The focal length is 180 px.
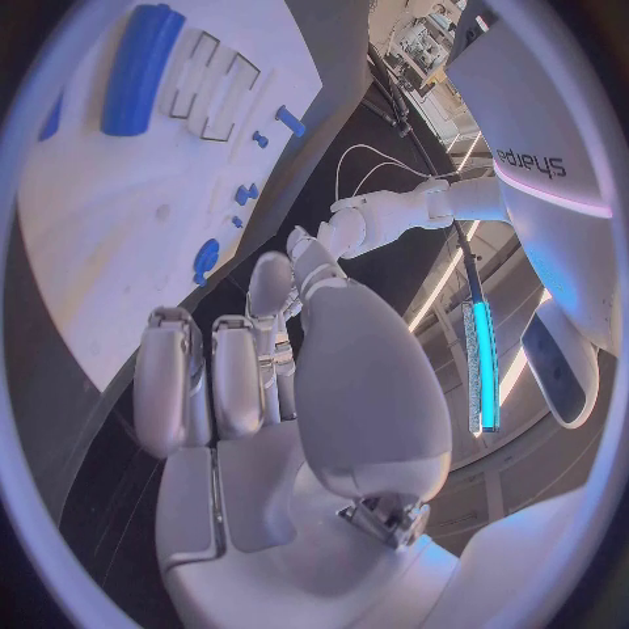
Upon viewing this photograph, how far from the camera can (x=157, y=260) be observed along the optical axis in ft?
0.548

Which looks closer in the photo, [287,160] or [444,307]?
[287,160]

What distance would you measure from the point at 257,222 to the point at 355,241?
28.1 centimetres

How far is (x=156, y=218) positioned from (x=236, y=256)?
371 millimetres

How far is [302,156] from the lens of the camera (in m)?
0.419

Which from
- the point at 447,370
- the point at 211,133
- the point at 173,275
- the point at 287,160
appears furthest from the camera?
the point at 447,370

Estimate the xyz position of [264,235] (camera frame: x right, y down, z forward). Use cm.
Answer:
(-17.0, -24.0, 64.5)

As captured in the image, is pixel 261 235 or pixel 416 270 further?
pixel 416 270

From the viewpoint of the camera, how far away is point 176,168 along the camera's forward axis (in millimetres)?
118

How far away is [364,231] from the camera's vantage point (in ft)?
1.192

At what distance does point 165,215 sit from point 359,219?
34.6 cm

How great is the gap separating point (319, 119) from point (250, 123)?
25.8 cm

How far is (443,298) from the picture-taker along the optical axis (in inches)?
92.19

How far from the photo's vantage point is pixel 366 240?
1.227 feet

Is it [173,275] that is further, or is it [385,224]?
[385,224]

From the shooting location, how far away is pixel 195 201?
0.176m

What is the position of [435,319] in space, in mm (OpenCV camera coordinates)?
(1973, 73, 2330)

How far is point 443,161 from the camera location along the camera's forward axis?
83.6 centimetres

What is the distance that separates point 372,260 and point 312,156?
0.671 meters

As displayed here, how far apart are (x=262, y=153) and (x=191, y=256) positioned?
0.177 meters

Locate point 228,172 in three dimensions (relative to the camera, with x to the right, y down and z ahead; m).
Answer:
(-0.108, -0.153, 0.197)

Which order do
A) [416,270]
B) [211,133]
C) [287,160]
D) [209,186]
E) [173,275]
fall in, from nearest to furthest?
1. [211,133]
2. [209,186]
3. [173,275]
4. [287,160]
5. [416,270]

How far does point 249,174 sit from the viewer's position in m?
0.251
